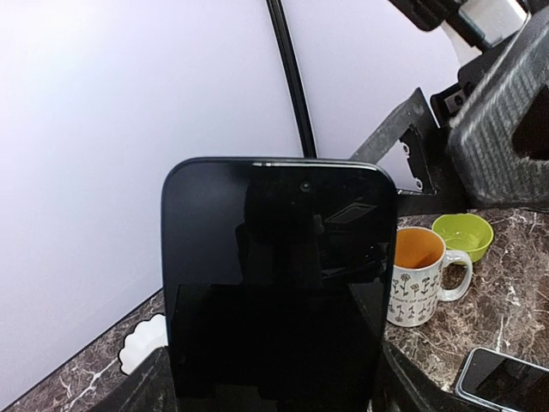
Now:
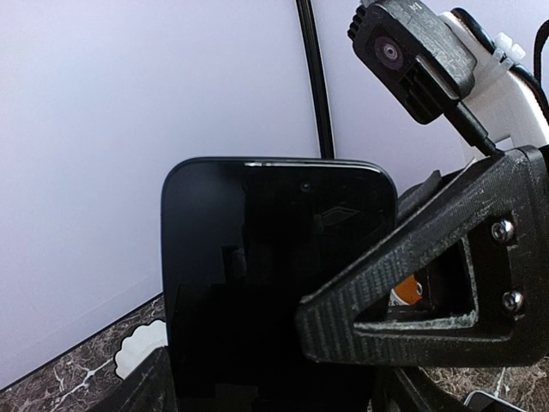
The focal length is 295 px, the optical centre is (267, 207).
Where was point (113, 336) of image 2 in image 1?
[115, 337]
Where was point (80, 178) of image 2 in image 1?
[69, 183]
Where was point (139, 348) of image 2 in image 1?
[142, 343]
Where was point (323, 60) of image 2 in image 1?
[296, 51]
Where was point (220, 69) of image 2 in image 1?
[197, 66]
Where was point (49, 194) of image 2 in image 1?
[40, 201]
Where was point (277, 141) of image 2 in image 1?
[257, 132]
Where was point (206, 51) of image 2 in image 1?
[181, 51]
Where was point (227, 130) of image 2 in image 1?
[208, 126]
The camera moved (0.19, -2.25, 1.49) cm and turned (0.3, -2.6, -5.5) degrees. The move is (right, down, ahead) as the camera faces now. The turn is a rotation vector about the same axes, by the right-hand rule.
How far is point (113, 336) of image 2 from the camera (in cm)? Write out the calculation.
In image 1: (115, 337)
Lens distortion: too large to triangulate
Depth by eye: about 47.5 cm
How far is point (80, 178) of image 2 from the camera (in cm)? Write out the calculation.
In image 1: (69, 183)
Lens distortion: too large to triangulate
Depth by eye: about 44.9 cm
